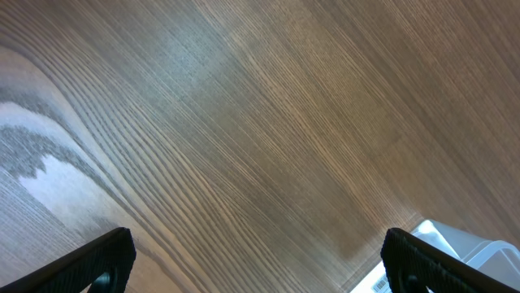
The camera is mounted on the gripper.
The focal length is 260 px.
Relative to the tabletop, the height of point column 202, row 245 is 0 millimetres.
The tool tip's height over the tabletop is 217 millimetres.
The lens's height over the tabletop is 308 millimetres.
